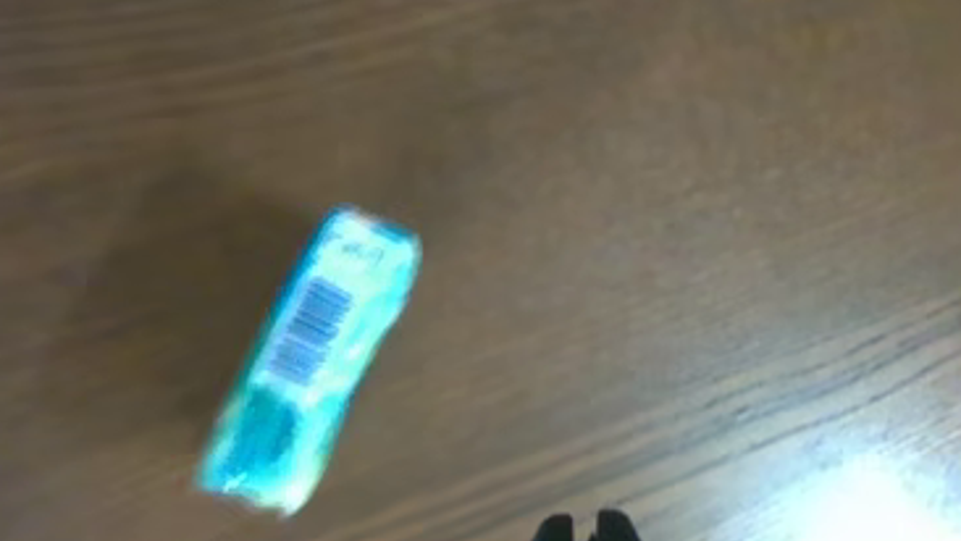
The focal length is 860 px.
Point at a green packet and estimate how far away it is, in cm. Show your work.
Location: (342, 298)
Endpoints: (243, 500), (379, 222)
Size in the image = √((379 − 243)² + (500 − 222)²) = 309 px
Real size ≈ 7.4 cm
Distance = focal length × real size ÷ size in the image = 860 × 7.4 ÷ 309 = 20.6 cm
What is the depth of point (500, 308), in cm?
27.8
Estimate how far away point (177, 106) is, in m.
0.25
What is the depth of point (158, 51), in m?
0.25
